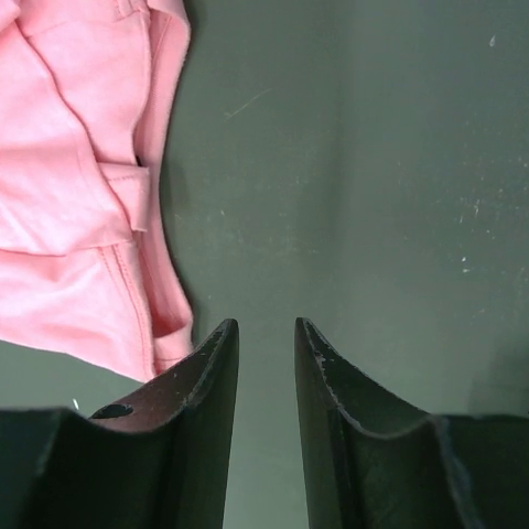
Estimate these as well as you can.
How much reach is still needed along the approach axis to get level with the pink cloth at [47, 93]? approximately 9.8 cm
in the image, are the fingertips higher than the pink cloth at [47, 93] no
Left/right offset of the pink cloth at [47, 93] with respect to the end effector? 9.5 cm left
